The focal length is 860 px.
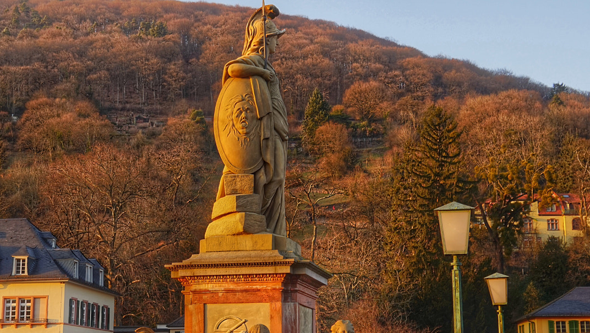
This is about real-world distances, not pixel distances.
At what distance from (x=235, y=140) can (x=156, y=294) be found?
48319mm

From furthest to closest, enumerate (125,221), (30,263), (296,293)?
(125,221) > (30,263) > (296,293)

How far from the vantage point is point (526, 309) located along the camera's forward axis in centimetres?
5560

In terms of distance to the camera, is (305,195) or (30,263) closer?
(30,263)

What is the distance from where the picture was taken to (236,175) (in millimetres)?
10723

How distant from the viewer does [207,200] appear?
65542mm

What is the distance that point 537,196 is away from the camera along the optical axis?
6067 centimetres

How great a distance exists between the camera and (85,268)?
157 ft

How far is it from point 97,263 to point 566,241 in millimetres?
33817

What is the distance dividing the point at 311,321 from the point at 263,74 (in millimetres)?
3137

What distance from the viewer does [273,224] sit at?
10.8 metres

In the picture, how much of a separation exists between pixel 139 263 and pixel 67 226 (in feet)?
18.4

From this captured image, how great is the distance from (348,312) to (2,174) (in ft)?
120

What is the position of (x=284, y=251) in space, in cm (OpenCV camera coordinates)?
(-12, 101, 1020)

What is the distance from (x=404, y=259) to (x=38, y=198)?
30878 mm

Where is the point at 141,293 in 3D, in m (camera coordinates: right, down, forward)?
(-10.28, 8.48, 57.04)

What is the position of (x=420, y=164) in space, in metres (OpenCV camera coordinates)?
(8.10, -0.14, 56.84)

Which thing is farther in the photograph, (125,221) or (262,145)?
(125,221)

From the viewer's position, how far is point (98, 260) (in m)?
55.7

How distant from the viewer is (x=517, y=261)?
206ft

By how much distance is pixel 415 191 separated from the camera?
183ft

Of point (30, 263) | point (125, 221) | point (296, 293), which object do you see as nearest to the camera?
point (296, 293)
